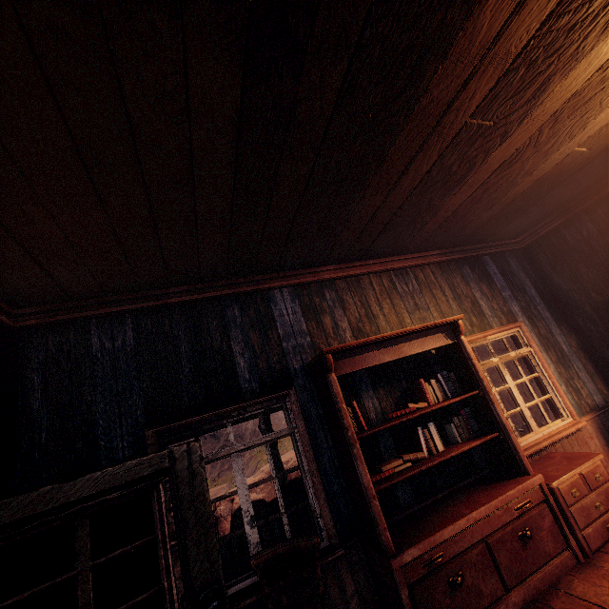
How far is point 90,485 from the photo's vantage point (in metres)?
2.09

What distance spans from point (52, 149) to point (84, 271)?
1379 millimetres

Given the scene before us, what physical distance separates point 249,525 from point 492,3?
173 inches

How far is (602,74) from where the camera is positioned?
2586 mm

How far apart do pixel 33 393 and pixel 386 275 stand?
4.47 metres

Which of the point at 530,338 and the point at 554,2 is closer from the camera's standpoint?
the point at 554,2

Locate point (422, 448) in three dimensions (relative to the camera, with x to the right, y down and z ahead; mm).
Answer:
(1336, 1639, 3461)

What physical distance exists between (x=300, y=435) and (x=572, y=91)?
4130 millimetres

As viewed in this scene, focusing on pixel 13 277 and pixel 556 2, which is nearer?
pixel 556 2

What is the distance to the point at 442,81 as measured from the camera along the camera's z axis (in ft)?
7.13

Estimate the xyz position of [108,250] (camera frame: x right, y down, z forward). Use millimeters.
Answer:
(-1751, -481, 2727)

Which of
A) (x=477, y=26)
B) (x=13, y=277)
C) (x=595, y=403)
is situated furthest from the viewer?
(x=595, y=403)

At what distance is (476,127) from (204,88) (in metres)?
2.33

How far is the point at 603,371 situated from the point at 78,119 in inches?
289

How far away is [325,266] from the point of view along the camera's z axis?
436cm

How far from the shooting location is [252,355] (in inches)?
143

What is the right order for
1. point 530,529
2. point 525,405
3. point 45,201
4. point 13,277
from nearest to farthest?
point 45,201
point 13,277
point 530,529
point 525,405

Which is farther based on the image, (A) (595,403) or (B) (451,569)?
(A) (595,403)

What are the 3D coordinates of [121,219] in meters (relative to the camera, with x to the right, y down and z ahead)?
(-1.47, -0.68, 2.44)

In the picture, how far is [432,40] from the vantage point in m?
1.89

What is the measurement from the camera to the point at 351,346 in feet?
10.7

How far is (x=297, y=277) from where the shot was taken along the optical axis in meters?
4.20

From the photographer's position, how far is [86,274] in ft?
9.62
